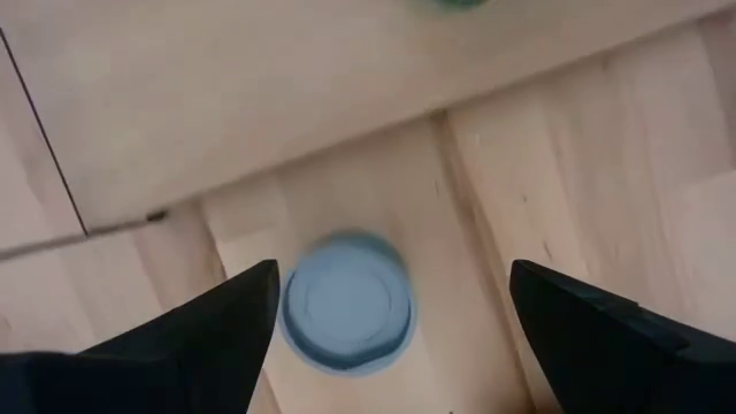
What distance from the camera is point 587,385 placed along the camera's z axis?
76mm

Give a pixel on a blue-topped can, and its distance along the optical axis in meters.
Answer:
(347, 301), 0.169 meters

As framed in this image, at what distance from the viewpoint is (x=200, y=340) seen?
64 mm

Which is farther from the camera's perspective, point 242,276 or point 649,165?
point 649,165

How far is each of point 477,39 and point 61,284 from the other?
0.26 m

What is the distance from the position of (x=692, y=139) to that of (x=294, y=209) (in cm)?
20.1

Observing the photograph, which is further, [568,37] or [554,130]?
[554,130]

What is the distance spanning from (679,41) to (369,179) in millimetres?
161

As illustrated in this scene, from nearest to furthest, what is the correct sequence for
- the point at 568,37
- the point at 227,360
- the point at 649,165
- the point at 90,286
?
the point at 227,360, the point at 568,37, the point at 649,165, the point at 90,286

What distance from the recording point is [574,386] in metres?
0.08

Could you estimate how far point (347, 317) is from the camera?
170mm

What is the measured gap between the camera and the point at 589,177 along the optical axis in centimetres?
18.5

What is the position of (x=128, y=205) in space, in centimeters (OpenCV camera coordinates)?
(-10.1, -0.2, 15.7)

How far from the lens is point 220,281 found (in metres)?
0.21

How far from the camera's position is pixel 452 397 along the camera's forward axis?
203 millimetres

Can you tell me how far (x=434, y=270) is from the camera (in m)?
0.20

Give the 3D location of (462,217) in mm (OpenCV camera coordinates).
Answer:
(50, 4, 192)

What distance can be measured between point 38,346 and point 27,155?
0.372 ft
